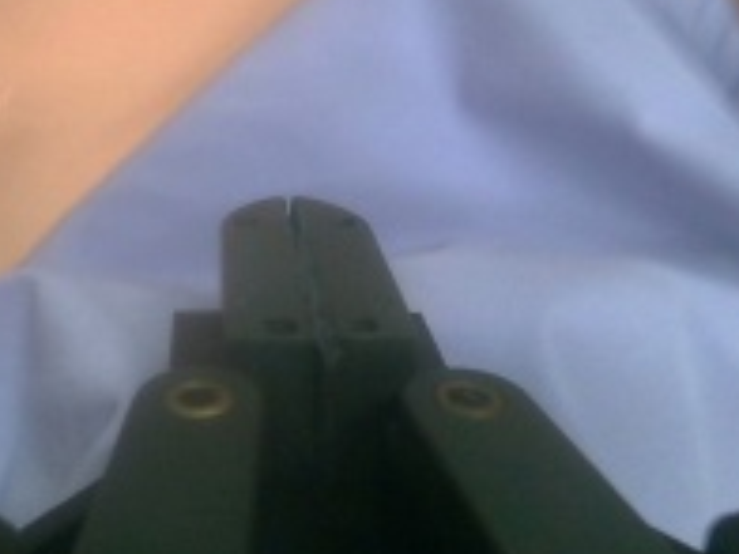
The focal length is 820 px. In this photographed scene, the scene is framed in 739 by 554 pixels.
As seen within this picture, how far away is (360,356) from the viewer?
0.080 metres

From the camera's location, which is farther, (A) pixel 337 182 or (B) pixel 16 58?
(B) pixel 16 58

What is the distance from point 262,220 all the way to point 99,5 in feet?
0.303

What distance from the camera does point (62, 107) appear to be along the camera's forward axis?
15.8 cm

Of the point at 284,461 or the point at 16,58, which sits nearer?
the point at 284,461

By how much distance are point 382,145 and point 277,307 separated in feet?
0.179

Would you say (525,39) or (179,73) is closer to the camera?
(525,39)

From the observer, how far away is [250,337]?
7.9 centimetres

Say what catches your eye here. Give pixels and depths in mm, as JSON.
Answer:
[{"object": "lavender cloth", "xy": [578, 179], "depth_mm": 131}]

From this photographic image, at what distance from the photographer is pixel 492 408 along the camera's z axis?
75mm

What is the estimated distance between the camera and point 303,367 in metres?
0.080

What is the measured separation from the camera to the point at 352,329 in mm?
82

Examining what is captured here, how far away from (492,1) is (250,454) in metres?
0.094

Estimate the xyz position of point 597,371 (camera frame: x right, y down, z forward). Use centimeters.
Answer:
(2.8, 1.2, 11.1)

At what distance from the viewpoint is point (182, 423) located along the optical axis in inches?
2.72

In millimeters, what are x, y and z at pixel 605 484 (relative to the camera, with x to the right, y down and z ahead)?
(17, 15, 66)

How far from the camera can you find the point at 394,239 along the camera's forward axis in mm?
131

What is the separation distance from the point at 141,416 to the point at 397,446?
2.3cm
